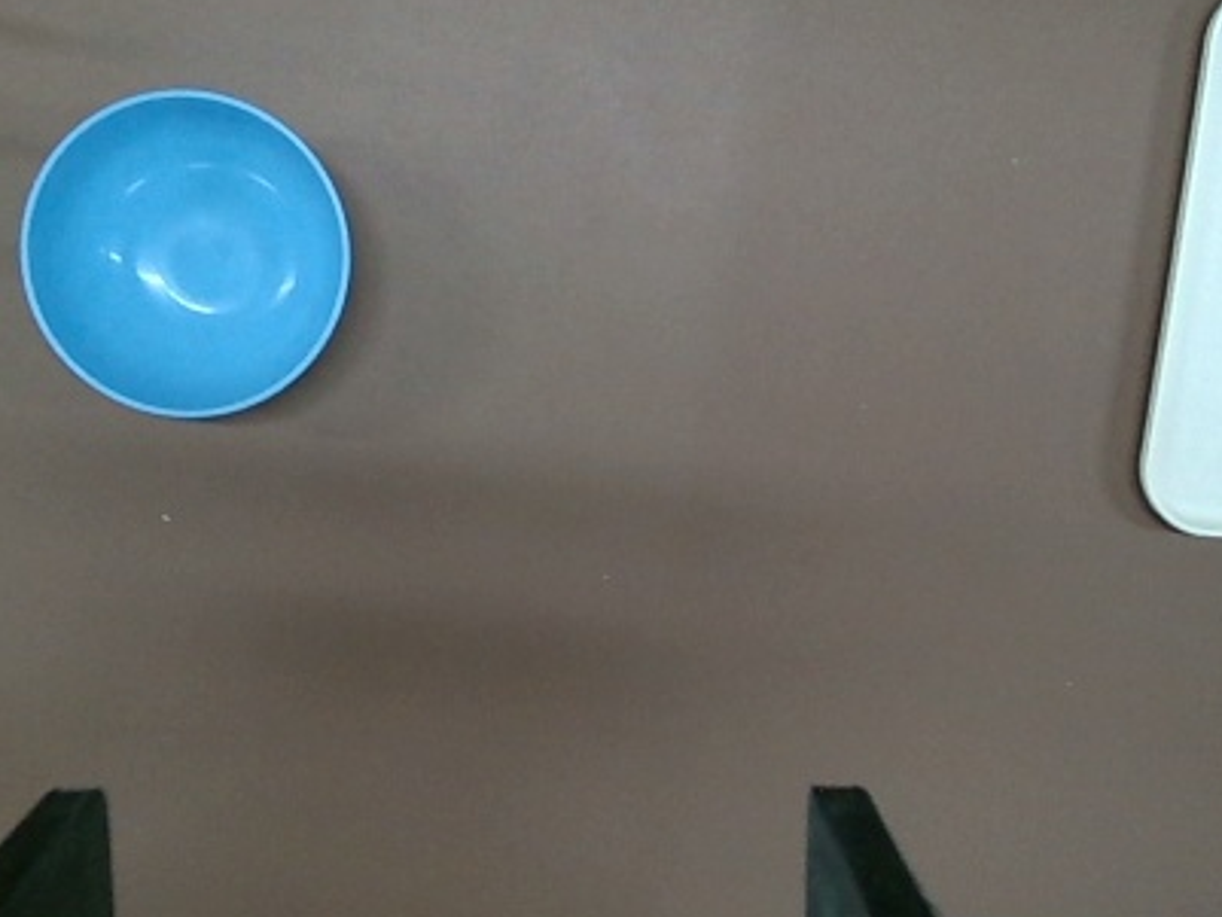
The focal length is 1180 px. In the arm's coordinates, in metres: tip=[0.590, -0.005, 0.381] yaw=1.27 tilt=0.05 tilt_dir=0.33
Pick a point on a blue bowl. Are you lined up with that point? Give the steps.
Blue bowl: at (184, 239)
Going straight down, the gripper lands at: (490, 394)
Error right in the picture: about -0.132 m
Error up in the picture: about 0.074 m
Picture right, in the arm's axes = (cos(yaw), sin(yaw)) = (cos(1.27), sin(1.27)) = (0.296, 0.955)
Picture up, in the arm's axes = (-sin(yaw), cos(yaw)) = (-0.955, 0.296)
Move = error right * picture right + error up * picture up = -0.132 * (0.296, 0.955) + 0.074 * (-0.955, 0.296) = (-0.110, -0.104) m
New position = tip + move = (0.590, -0.005) + (-0.110, -0.104) = (0.480, -0.109) m
Length of the move = sqrt((-0.110)^2 + (-0.104)^2) = 0.151 m
Lined up (within 0.02 m)? 0.151 >= 0.02, so no
